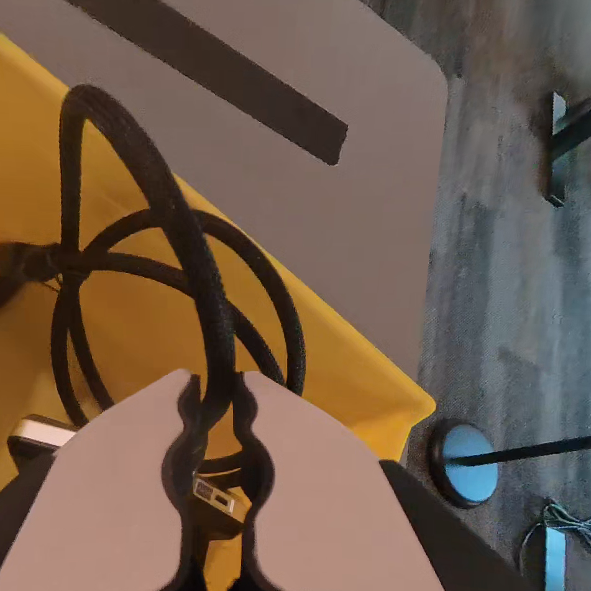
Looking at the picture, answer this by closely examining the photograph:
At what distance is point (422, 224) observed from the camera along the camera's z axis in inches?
17.28

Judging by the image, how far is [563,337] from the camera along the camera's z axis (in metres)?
1.890

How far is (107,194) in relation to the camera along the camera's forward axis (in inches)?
7.61

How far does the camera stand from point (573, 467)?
1643 millimetres

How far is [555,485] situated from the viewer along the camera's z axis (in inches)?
61.62

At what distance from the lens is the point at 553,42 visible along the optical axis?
274.9cm

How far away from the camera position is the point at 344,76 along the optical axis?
46.0 centimetres

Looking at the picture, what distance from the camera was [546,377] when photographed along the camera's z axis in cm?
174.8

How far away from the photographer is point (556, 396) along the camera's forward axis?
1737 mm
